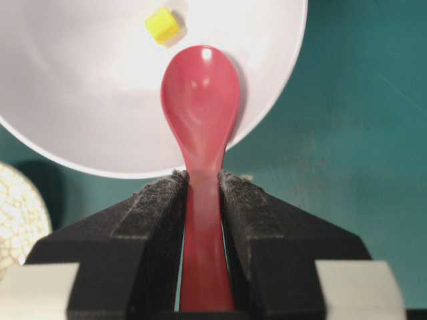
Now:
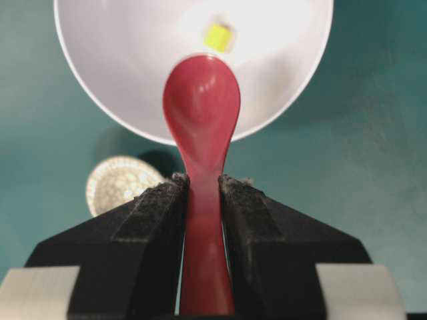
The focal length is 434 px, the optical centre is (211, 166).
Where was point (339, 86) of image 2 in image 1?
[272, 145]
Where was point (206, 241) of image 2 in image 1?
moved
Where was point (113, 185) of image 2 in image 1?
out of view
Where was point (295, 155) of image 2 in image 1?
hidden
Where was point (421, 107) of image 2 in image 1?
[348, 186]
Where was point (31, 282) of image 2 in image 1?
on the gripper
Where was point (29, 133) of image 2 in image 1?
out of view
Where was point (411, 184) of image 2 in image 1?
hidden
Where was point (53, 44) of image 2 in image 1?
out of view
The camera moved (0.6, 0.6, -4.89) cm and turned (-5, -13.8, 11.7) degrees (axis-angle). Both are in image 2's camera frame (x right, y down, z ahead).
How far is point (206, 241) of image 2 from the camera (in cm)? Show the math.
Same point in image 1: it moved, so can't triangulate
Estimated depth ≈ 14.8 cm
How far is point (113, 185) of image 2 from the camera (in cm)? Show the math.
Same point in image 1: out of view, so can't triangulate
Estimated depth ≈ 33.6 cm
